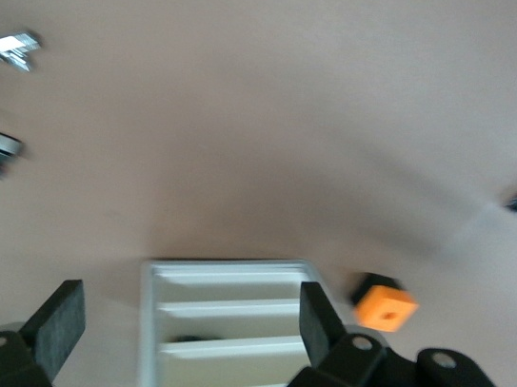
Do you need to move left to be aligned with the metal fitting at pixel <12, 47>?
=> yes
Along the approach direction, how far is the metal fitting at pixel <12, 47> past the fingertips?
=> roughly 26.5 centimeters
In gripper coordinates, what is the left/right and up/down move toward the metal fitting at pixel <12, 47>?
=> left by 21.9 centimeters / up by 17.1 centimeters
